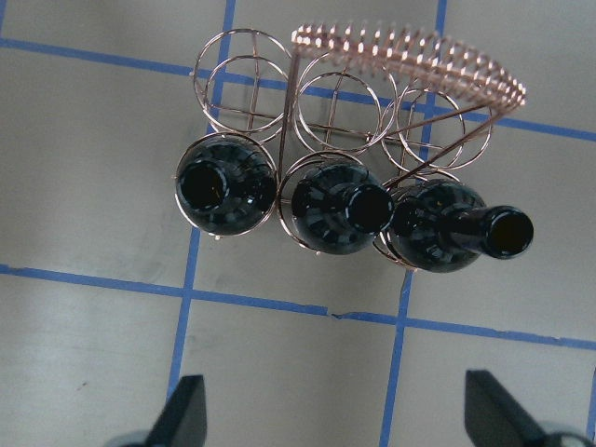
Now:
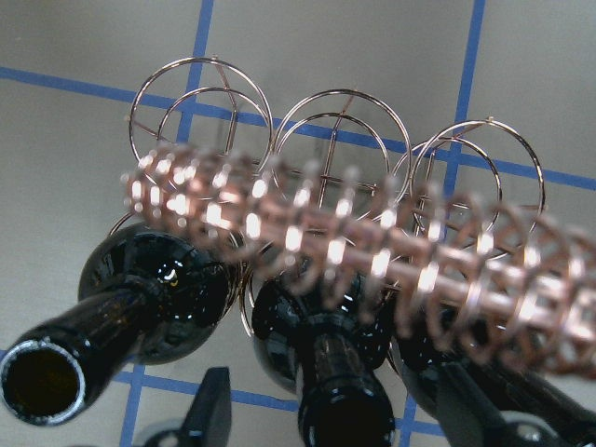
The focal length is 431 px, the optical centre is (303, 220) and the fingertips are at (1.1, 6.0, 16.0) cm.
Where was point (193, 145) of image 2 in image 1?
[225, 105]
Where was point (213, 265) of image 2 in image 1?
[266, 166]
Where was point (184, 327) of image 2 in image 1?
[246, 207]
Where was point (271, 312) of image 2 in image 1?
[306, 196]
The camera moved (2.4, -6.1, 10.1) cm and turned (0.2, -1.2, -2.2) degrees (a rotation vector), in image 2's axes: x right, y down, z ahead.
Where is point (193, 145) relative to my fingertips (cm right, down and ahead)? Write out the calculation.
In image 1: (225, 105)
Lens distortion: small
Corrected for the turn = (225, 105) rotated by (-0.2, 1.2, 2.2) degrees = (239, 104)
Parallax in x = 239 - 193 = 46 px
Pixels from centre = 239 - 303 = -64 px
Depth = (focal length × move right - pixels from centre × move ahead) / parallax = (431 × 2.4 - (-64) × 10.1) / 46 = (1034.4 - (-646.4)) / 46 = 1680.8 / 46 = 36.5 cm
Right of the camera = (x - centre x) × depth / focal length = (193 - 303) × 36.5 / 431 = -9.3 cm
Down from the camera = (y - centre y) × depth / focal length = (145 - 220) × 36.5 / 431 = -6.4 cm
Offset = (right, down, depth) - fingertips = (-9.3, -6.4, 36.5) - (1.1, 6.0, 16.0) = (-10.4, -12.4, 20.5) cm
Would closing now pinch that exact spot? no
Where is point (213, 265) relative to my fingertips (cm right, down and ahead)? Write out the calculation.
In image 1: (266, 166)
Lens distortion: small
Corrected for the turn = (266, 166) rotated by (-0.2, 1.2, 2.2) degrees = (277, 166)
Parallax in y = 166 - 265 = -99 px
Pixels from centre = 166 - 220 = -54 px
Depth = (focal length × move down - pixels from centre × move ahead) / parallax = (431 × (-6.1) - (-54) × 10.1) / (-99) = (-2629.1 - (-545.4)) / (-99) = -2083.7 / (-99) = 21.0 cm
Right of the camera = (x - centre x) × depth / focal length = (213 - 303) × 21.0 / 431 = -4.4 cm
Down from the camera = (y - centre y) × depth / focal length = (265 - 220) × 21.0 / 431 = 2.2 cm
Offset = (right, down, depth) - fingertips = (-4.4, 2.2, 21.0) - (1.1, 6.0, 16.0) = (-5.5, -3.8, 5.0) cm
Would closing now pinch that exact spot? no
